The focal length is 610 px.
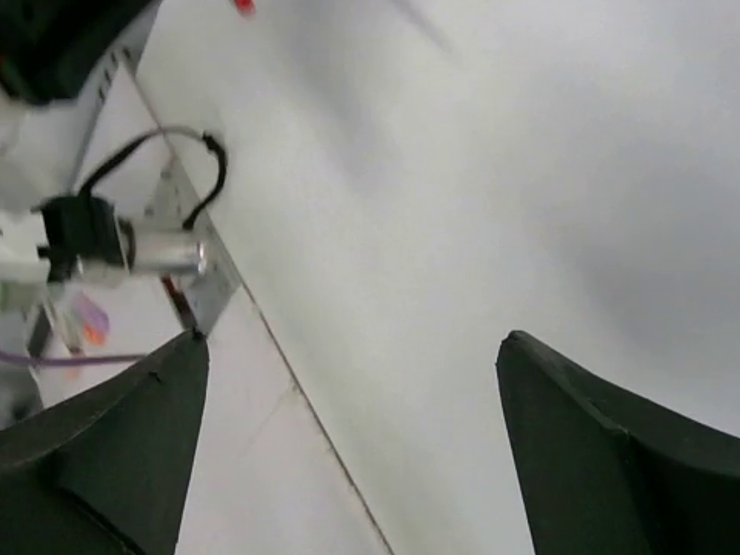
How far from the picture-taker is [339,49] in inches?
19.98

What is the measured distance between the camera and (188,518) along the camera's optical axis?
0.71 m

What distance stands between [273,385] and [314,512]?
12.2 cm

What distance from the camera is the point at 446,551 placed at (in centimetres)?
45.2

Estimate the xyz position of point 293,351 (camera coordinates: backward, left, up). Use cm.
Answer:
(-56.9, 7.2, -6.9)

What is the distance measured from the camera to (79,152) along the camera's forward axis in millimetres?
917

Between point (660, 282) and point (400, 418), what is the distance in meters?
0.23

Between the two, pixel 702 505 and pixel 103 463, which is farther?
pixel 103 463

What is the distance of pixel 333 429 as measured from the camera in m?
0.54

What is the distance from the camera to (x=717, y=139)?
1.022 ft

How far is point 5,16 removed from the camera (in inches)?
9.35

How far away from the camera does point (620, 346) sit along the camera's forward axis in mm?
353

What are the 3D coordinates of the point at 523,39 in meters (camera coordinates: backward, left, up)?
(-0.386, -0.100, 0.155)

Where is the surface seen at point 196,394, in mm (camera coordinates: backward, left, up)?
(-138, 39, -26)

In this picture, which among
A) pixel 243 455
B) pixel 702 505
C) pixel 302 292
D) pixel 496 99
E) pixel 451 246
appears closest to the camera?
pixel 702 505

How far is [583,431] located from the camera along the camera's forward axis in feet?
0.32

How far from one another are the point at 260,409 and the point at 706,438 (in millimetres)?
553

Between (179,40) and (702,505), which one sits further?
(179,40)

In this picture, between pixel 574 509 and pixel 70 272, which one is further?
pixel 70 272

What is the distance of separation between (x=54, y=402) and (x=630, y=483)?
3.629ft

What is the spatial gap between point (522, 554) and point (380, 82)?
35.8 centimetres

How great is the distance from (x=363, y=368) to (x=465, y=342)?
107mm

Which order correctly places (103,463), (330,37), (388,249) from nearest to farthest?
1. (103,463)
2. (388,249)
3. (330,37)
